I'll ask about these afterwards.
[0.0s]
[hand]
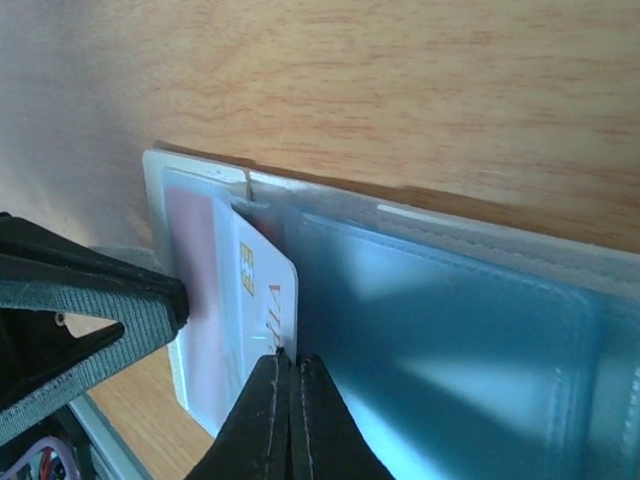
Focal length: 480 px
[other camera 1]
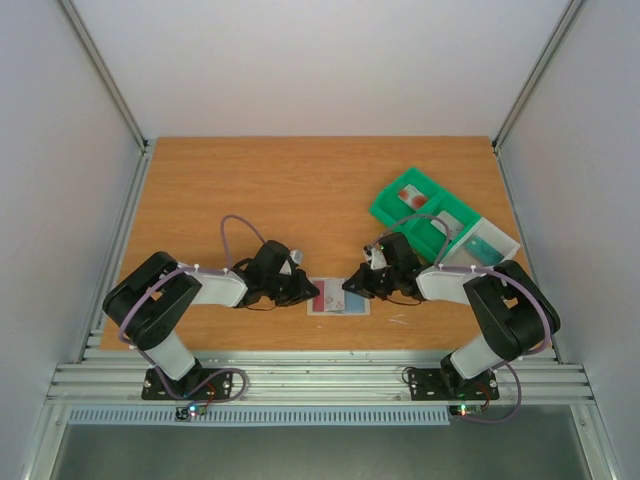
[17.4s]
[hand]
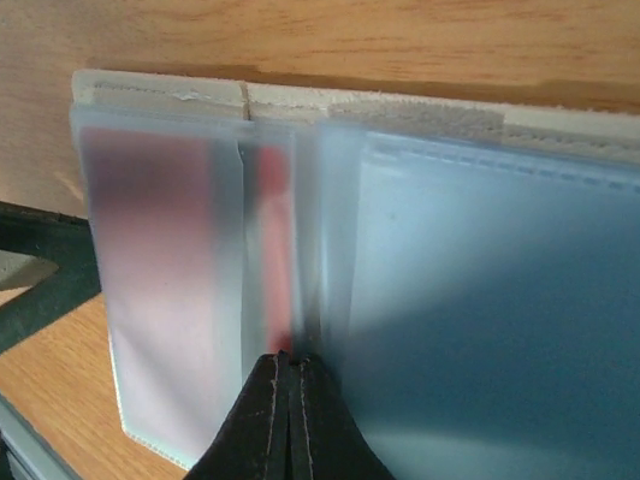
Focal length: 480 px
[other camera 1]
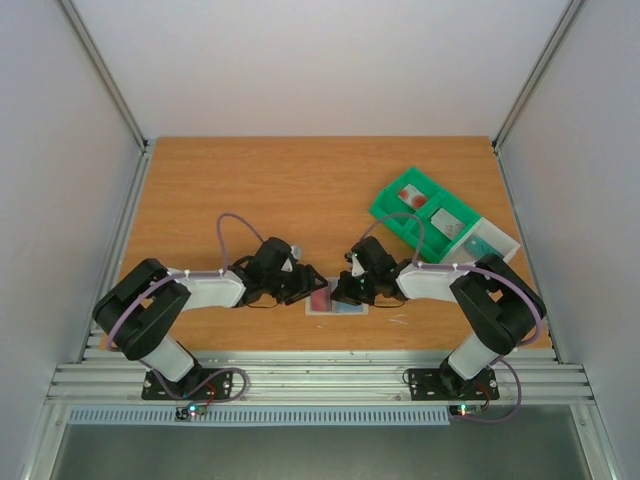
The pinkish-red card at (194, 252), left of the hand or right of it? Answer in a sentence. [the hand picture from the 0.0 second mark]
To grasp the pinkish-red card at (194, 252), the jaws have to slide left.
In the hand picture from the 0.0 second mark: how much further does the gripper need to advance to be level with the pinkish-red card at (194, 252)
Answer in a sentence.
The pinkish-red card at (194, 252) lies ahead of the gripper tips, along the gripper axis, by 6 cm.
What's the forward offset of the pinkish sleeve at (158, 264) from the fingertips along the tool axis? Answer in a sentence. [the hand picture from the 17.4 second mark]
The approach-axis offset between the TCP and the pinkish sleeve at (158, 264) is 2 cm.
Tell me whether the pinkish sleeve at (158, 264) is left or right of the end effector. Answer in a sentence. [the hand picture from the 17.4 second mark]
To line up with the pinkish sleeve at (158, 264), the gripper must shift left.
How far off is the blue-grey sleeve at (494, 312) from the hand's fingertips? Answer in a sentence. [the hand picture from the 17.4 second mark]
The blue-grey sleeve at (494, 312) lies roughly 5 cm from the fingertips.
